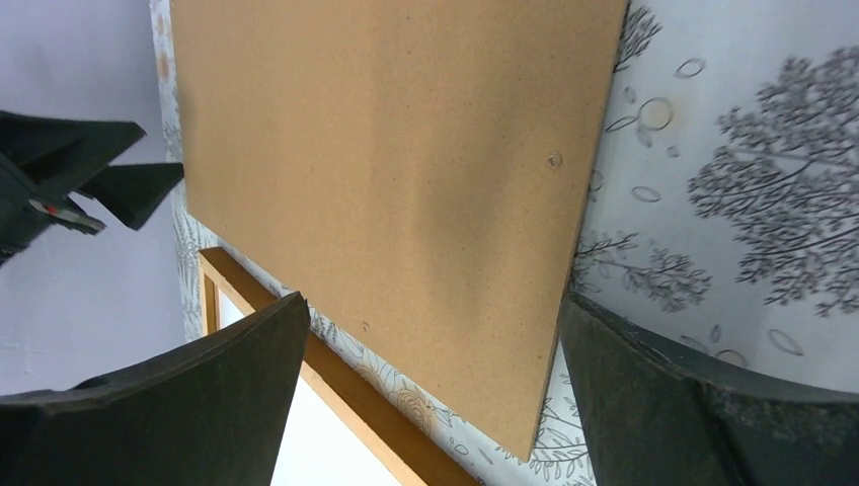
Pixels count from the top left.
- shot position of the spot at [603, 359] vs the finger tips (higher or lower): lower
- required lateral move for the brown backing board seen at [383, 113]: left
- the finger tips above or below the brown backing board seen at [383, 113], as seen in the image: below
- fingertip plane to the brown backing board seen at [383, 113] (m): 0.093
